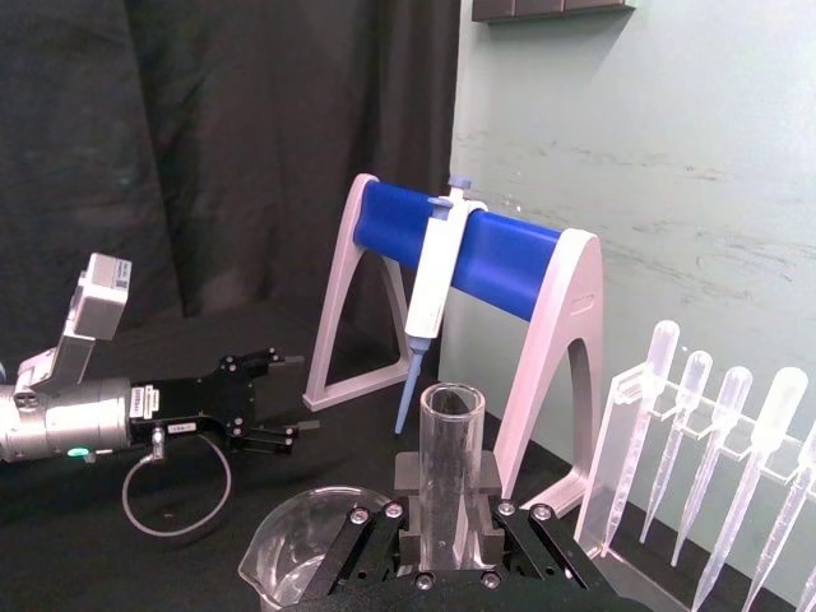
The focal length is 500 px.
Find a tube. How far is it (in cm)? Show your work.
Location: (446, 532)
Endpoints: (420, 476), (480, 478)
Size in the image = sqrt((480 - 420)^2 + (478 - 476)^2) = 60 px
Real size: about 1.7 cm
Depth = focal length * real size / size in the image = 500 * 1.7 / 60 = 14.2 cm
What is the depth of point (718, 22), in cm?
58.0
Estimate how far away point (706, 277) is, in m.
0.662
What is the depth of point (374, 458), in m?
0.550
